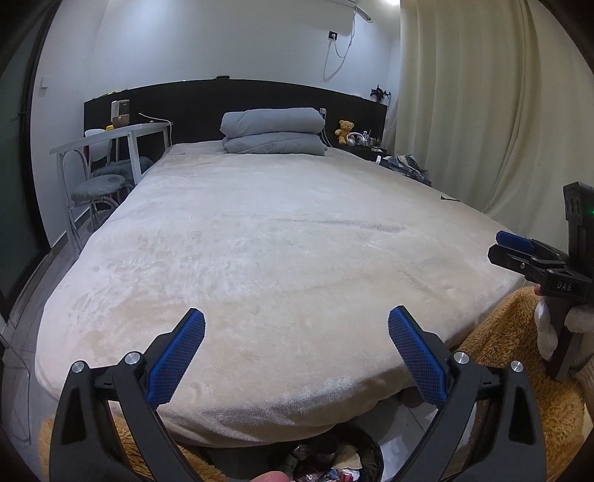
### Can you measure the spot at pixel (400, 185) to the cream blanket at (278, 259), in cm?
Roughly 88.6 centimetres.

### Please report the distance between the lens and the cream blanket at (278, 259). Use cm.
Somewhere near 37.1 centimetres.

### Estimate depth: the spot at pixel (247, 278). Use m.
Roughly 0.321 metres from the viewpoint.

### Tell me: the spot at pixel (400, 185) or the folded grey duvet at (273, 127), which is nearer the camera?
The spot at pixel (400, 185) is closer.

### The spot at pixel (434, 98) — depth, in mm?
Estimated at 1367 millimetres.

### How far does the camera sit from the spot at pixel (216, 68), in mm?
About 1431 millimetres from the camera.

